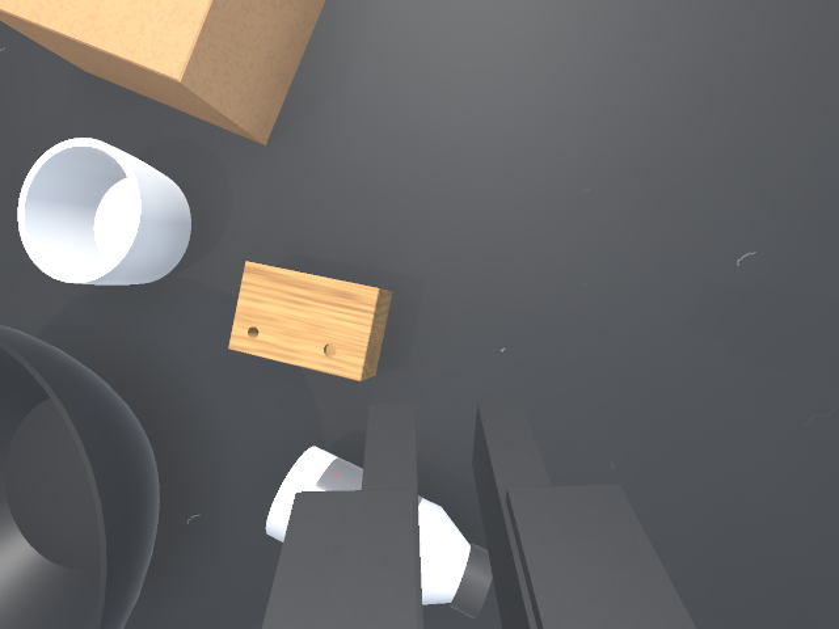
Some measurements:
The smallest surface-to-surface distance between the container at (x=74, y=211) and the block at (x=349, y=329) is 56 mm.
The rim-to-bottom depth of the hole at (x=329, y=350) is 4 mm.
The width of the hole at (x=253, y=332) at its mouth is 6 mm.
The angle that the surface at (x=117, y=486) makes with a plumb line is 10°.
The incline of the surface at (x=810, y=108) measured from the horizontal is 0°.
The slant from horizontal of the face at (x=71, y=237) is 85°.
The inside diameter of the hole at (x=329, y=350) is 7 mm.
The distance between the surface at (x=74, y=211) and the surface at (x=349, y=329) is 198 mm.
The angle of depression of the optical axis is 79°.
